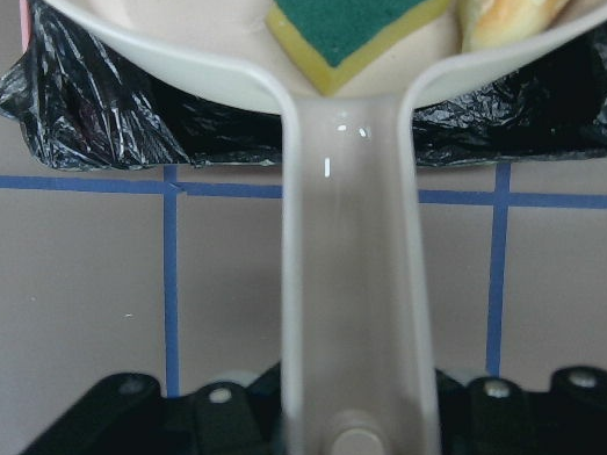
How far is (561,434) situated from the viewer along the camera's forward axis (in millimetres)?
106

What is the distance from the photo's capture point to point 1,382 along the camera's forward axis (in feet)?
1.405

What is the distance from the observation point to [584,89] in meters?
0.279

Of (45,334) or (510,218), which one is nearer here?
(510,218)

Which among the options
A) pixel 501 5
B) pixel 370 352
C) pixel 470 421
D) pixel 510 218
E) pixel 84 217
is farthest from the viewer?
pixel 84 217

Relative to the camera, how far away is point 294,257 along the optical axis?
0.125 metres

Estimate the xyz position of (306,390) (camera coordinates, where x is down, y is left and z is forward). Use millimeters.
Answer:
(37, -1, 123)

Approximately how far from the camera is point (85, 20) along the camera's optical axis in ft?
0.437

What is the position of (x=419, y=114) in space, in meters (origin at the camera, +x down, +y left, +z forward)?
(-0.062, -0.064, 0.298)

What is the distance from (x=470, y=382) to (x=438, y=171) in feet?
0.937

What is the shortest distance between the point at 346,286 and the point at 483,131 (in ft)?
0.638

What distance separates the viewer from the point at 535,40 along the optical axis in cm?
13.5

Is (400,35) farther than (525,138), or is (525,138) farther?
(525,138)

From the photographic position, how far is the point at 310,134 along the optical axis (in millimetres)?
141

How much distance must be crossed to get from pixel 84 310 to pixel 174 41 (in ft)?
0.921

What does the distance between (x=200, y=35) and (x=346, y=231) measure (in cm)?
10.6

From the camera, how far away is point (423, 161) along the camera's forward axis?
1.006 feet

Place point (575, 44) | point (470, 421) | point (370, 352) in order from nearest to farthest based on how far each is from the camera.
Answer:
point (470, 421), point (370, 352), point (575, 44)

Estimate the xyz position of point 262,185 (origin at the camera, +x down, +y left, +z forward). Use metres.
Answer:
(-0.031, 0.029, 0.393)

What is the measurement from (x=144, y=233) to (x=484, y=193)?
0.814 feet

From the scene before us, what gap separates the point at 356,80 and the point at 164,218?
0.241 metres

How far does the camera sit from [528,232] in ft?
1.244
